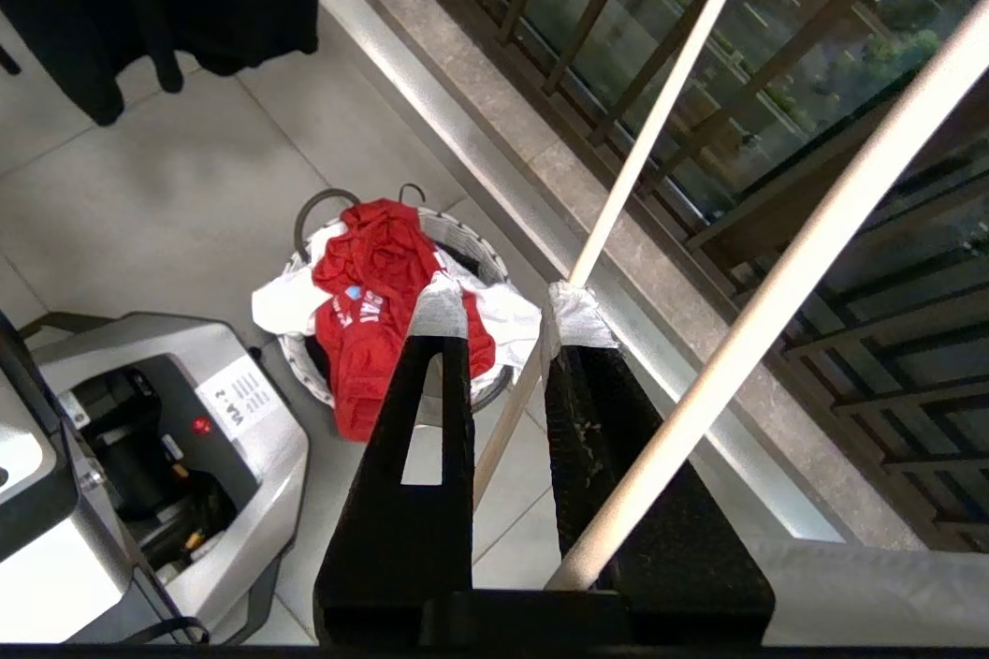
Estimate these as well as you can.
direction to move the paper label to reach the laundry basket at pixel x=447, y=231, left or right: right
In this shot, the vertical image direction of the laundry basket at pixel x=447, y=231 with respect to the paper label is up.
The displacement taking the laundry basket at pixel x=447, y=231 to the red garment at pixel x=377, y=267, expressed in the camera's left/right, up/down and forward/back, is 10.3 centimeters left, 7.0 centimeters down and 11.4 centimeters back.
